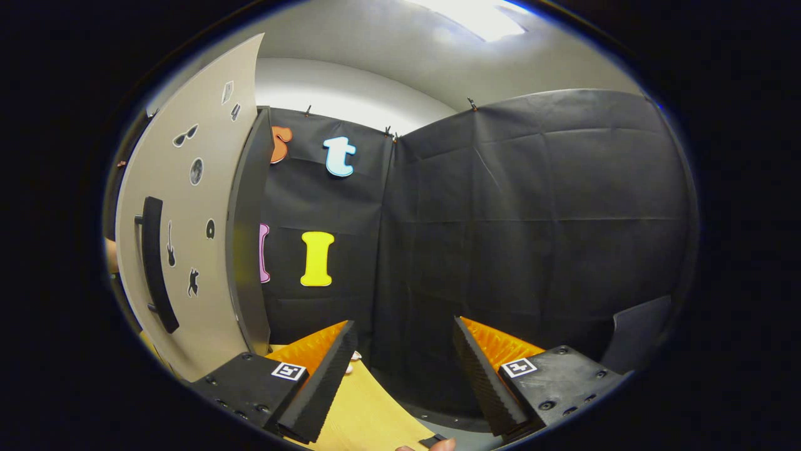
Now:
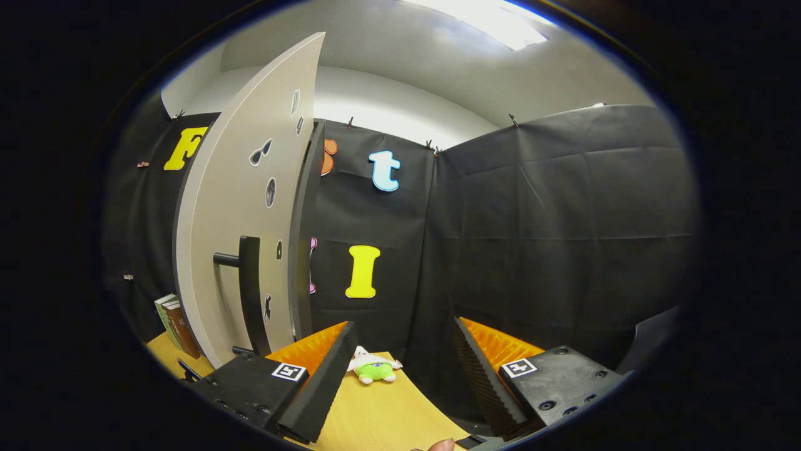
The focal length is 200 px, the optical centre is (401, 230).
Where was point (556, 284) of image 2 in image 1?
[515, 267]
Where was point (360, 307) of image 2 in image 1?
[318, 295]
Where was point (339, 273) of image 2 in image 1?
[293, 260]
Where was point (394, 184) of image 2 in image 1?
[348, 169]
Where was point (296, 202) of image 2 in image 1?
[233, 184]
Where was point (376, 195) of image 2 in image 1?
[330, 181]
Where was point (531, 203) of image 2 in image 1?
[486, 183]
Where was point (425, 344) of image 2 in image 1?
[389, 333]
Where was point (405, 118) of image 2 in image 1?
[365, 105]
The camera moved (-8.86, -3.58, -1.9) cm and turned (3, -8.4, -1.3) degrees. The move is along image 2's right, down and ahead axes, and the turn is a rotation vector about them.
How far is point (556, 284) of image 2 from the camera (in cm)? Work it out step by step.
Match in image 1: (515, 267)
Lens distortion: too large to triangulate
Depth ~ 52.8 cm
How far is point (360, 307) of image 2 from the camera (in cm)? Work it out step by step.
Match in image 1: (318, 295)
Lens distortion: too large to triangulate
Depth ~ 103.5 cm
